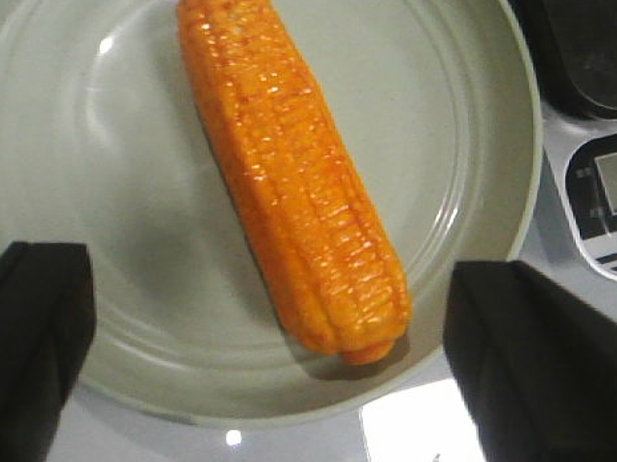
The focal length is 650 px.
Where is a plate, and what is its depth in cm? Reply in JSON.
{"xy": [71, 140], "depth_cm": 22.1}
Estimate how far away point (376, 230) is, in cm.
19.4
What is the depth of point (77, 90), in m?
0.226
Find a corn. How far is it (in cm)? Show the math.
Pixel: (331, 270)
Edge pixels: (230, 190), (341, 139)
Apparent span = sqrt((341 - 230)**2 + (190 - 139)**2) = 122 px
Actual span ~ 3.8 cm
Depth = focal length * actual span / apparent span = 650 * 3.8 / 122 = 20.2 cm
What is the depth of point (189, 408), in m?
0.188
